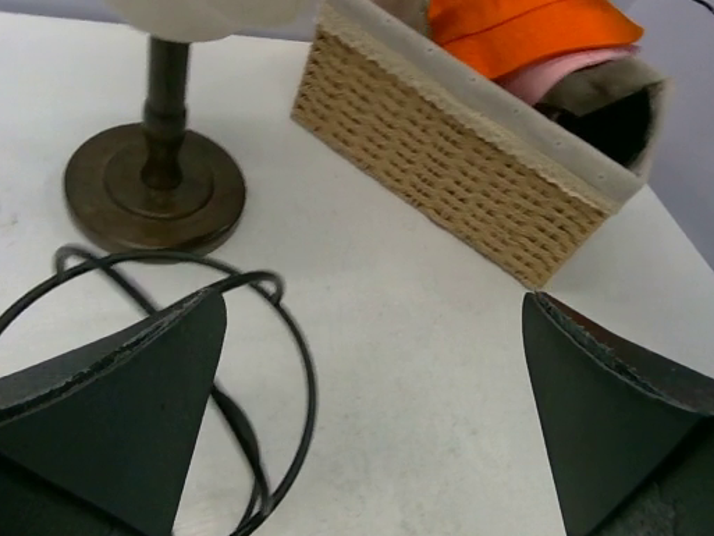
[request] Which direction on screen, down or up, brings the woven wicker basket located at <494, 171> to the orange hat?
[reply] up
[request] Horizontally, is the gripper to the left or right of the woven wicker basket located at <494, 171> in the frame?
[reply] left
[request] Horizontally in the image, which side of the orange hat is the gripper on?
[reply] left
